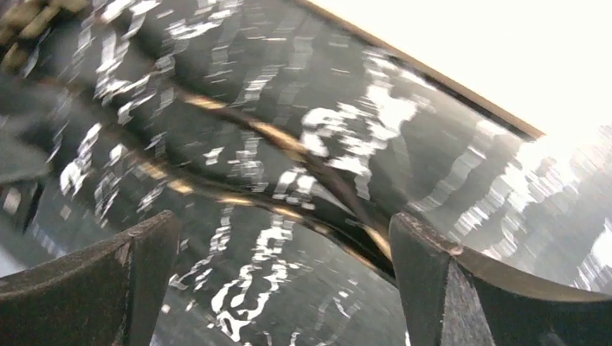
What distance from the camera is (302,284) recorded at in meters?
0.300

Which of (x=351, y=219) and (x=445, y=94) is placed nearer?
(x=445, y=94)

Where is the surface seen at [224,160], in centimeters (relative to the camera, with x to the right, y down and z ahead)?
(-6.7, -1.0, 31.0)

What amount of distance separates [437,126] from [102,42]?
0.300m

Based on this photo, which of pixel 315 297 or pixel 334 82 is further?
pixel 315 297

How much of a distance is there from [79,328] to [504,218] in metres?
0.241

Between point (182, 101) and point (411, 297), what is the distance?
26.0cm

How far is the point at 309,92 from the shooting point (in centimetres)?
27.7

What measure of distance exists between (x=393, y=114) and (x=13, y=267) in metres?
0.461

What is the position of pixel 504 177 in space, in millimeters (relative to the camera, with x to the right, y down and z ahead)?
(127, 3, 240)

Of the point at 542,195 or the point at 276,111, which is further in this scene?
the point at 276,111

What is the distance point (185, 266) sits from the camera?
13.32 inches

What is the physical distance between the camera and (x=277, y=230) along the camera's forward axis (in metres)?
0.301

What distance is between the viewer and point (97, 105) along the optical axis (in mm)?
350

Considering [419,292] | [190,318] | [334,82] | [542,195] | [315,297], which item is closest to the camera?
[419,292]

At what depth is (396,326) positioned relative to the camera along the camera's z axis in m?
0.278

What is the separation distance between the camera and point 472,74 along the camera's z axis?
0.234m

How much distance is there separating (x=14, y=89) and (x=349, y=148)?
264mm

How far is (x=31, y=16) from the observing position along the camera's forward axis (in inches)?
13.34

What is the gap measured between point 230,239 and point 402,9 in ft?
0.718

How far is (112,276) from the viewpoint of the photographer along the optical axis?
0.096 m

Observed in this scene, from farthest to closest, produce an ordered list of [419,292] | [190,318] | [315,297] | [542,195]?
[190,318], [315,297], [542,195], [419,292]

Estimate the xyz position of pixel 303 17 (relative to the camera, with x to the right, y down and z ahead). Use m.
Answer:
(-0.002, -0.112, 0.271)
